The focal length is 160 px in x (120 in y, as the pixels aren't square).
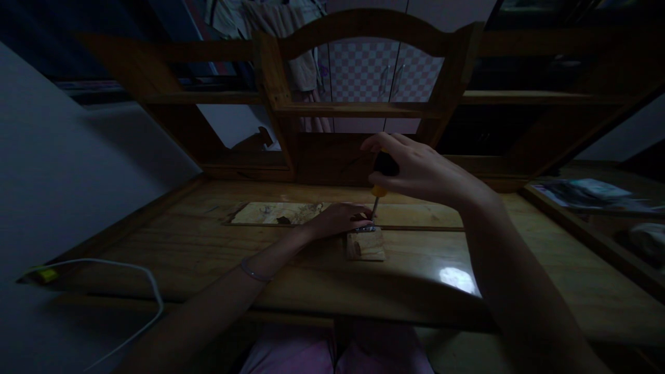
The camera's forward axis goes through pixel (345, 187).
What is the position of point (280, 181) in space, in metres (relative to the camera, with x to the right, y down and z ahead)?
(-0.210, -0.027, 0.525)

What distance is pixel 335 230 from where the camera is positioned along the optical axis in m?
0.285

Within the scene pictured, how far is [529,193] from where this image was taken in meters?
0.446

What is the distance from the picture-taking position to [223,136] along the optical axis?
2.756 feet

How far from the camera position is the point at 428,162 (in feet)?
0.529

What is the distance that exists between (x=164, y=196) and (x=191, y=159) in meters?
0.160

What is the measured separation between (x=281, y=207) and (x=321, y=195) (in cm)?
11.5

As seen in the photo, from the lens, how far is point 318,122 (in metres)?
1.026

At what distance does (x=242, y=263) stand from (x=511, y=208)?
1.994ft

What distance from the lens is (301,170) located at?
498 mm

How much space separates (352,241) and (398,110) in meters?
0.357

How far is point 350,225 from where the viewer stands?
0.296 metres

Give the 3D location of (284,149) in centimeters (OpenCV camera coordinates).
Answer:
(-15.4, -12.9, 40.8)

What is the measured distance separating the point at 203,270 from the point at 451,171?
42.6 cm

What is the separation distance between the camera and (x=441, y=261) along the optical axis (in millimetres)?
290

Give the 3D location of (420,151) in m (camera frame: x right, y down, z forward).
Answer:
(0.080, -0.052, 0.171)

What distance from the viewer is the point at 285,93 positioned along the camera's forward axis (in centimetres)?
38.0
